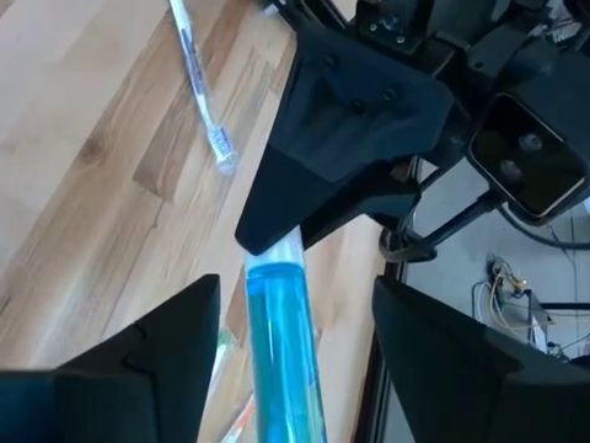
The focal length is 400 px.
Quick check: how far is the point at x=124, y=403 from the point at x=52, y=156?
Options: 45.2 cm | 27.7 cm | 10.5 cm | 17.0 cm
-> 27.7 cm
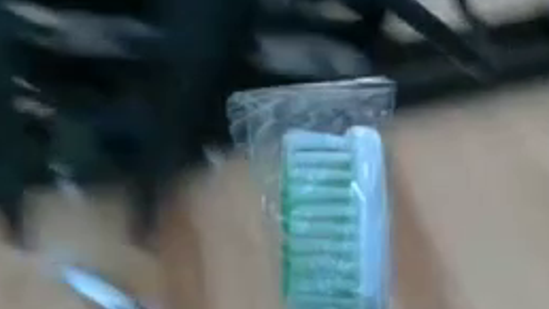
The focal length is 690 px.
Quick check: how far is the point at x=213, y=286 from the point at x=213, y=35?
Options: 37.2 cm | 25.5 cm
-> 25.5 cm
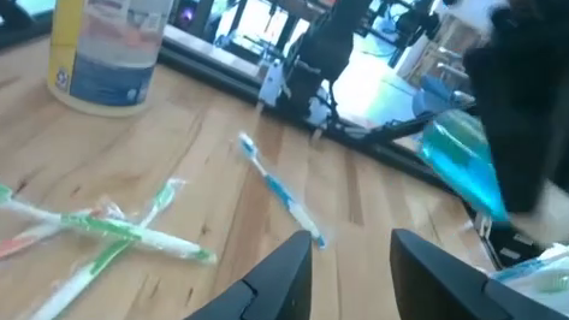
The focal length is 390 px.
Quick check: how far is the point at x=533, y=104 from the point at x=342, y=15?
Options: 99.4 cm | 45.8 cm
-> 45.8 cm
